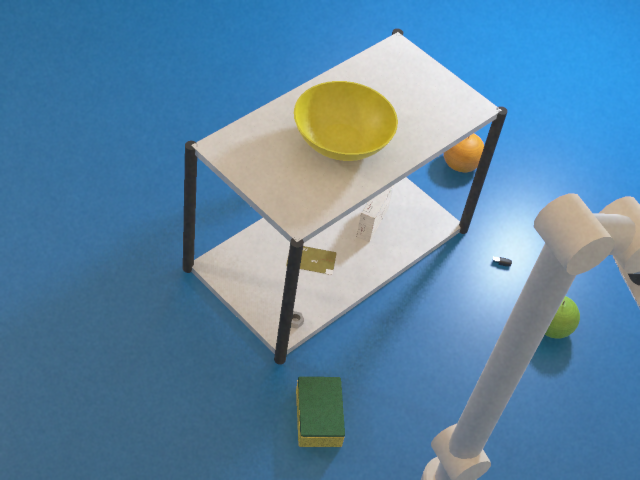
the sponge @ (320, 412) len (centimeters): 11
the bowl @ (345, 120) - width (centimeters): 16
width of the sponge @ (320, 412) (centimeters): 7
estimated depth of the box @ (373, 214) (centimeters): 197
